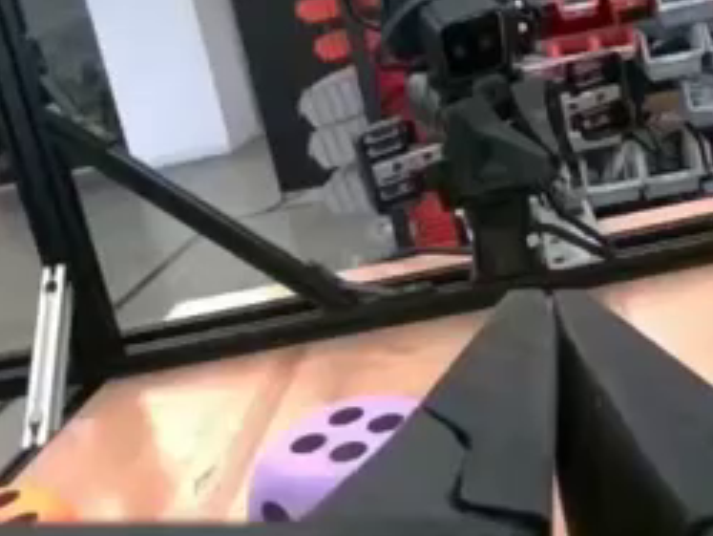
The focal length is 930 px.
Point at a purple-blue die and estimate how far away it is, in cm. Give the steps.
Position in the image: (339, 437)
Edge pixels: (250, 512), (381, 396)
Span in pixels = sqrt((381 - 250)^2 + (512 - 396)^2) = 175 px
Actual span ≈ 7.8 cm
Distance = focal length * actual span / span in pixels = 930 * 7.8 / 175 = 41.5 cm
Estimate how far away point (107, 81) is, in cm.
502.8
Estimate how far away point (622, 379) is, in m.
0.079
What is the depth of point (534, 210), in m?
0.799
